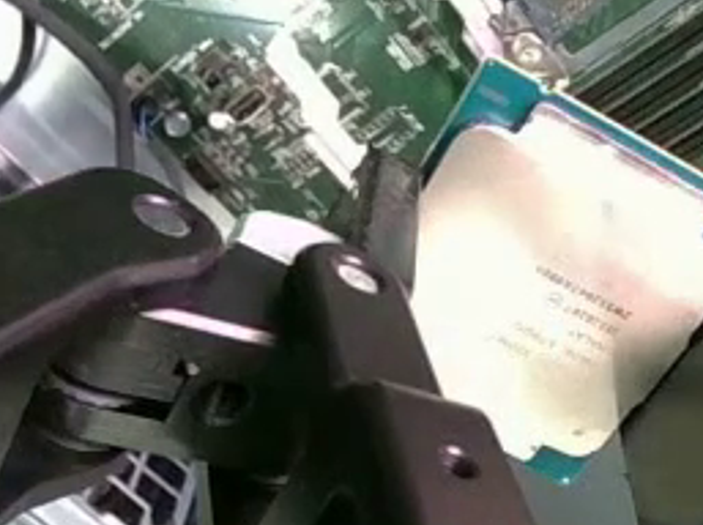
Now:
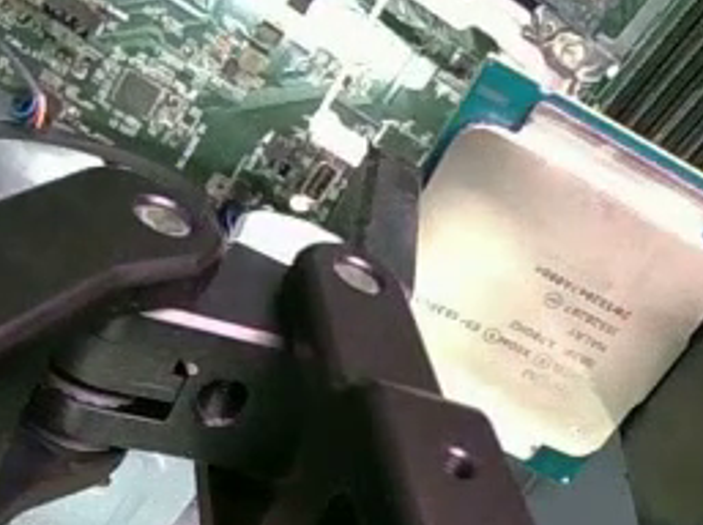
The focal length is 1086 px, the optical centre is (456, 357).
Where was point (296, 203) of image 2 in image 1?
[216, 121]
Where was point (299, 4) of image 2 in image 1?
out of view
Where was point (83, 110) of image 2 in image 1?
out of view
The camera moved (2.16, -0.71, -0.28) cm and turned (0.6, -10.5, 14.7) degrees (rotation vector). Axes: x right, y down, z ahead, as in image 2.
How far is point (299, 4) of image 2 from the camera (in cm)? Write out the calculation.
Match in image 1: out of view, so can't triangulate
Depth ~ 30.6 cm
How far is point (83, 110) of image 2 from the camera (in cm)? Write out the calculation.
Match in image 1: out of view, so can't triangulate
Depth ~ 32.7 cm
